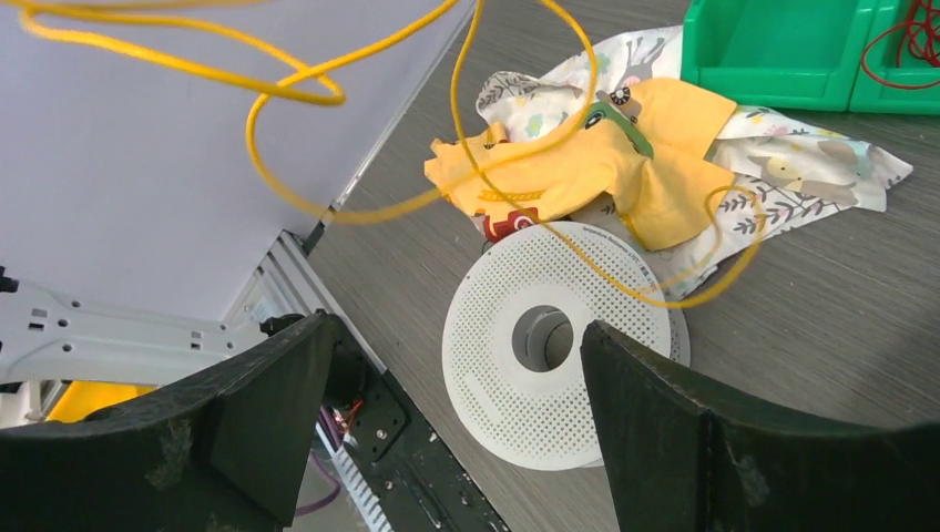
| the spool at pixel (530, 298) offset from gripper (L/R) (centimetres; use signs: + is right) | 5.9 |
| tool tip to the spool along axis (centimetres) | 15.9 |
